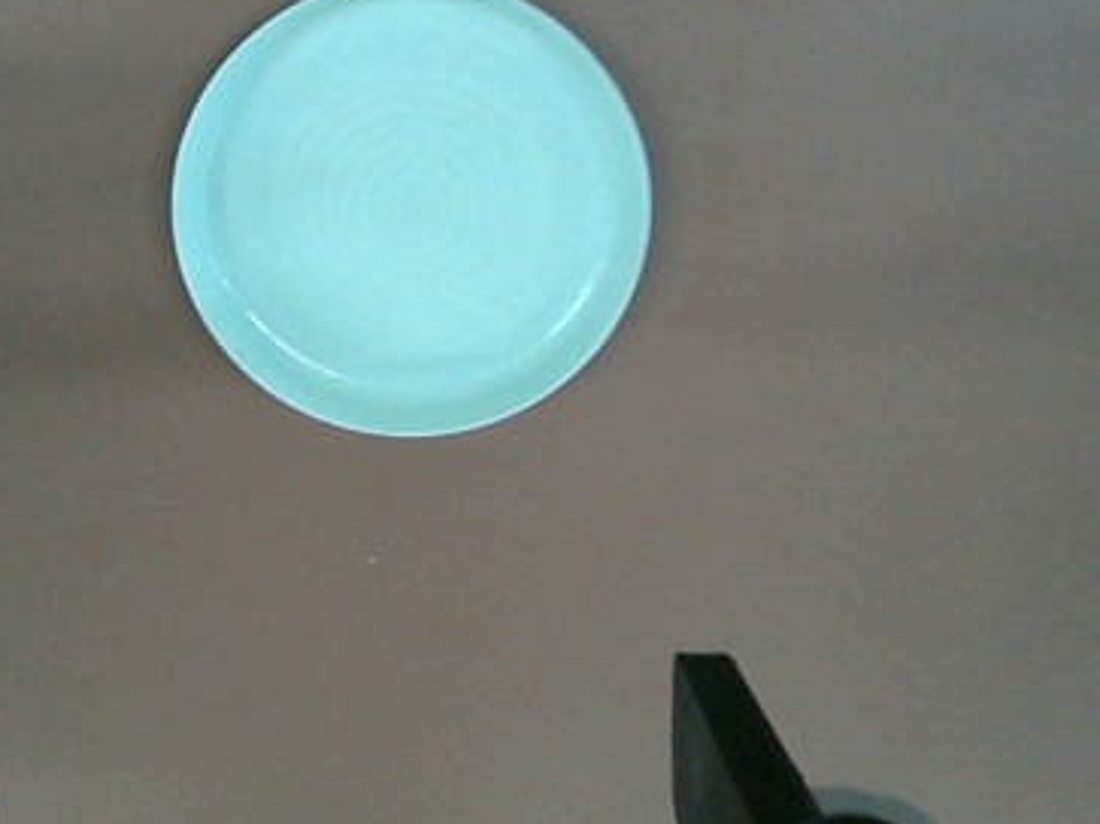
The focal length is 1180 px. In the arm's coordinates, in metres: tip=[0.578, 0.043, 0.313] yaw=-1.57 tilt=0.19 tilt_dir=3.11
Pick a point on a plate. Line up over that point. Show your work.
Plate: pixel (413, 186)
Spot straight below the gripper: (382, 179)
Gap right in the image ≈ 0.012 m
Gap up in the image ≈ -0.003 m
Image right, in the arm's axes = (cos(yaw), sin(yaw)) = (cos(-1.57), sin(-1.57)) = (0.001, -1.000)
Image up, in the arm's axes = (-sin(yaw), cos(yaw)) = (1.000, 0.001)
Move = gap right × image right + gap up × image up = 0.012 × (0.001, -1.000) + (-0.003) × (1.000, 0.001) = (-0.003, -0.012) m
New position = tip + move = (0.578, 0.043) + (-0.003, -0.012) = (0.575, 0.031) m
Length of the move = √((-0.003)² + (-0.012)²) = 0.012 m
Lined up to begin with (within 0.02 m)? 0.012 < 0.02, so yes
